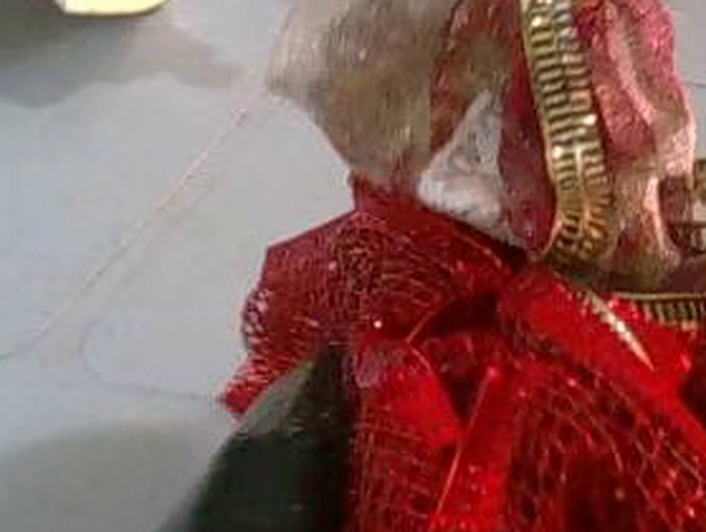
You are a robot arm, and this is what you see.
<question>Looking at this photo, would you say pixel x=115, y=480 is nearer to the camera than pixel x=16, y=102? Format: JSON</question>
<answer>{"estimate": true}</answer>
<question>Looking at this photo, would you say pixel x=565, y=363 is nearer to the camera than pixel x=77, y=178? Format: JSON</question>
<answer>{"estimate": true}</answer>
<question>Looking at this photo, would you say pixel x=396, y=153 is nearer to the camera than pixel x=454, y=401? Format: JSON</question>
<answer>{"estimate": false}</answer>
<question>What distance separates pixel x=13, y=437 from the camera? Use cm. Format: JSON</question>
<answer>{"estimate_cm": 12.7}</answer>
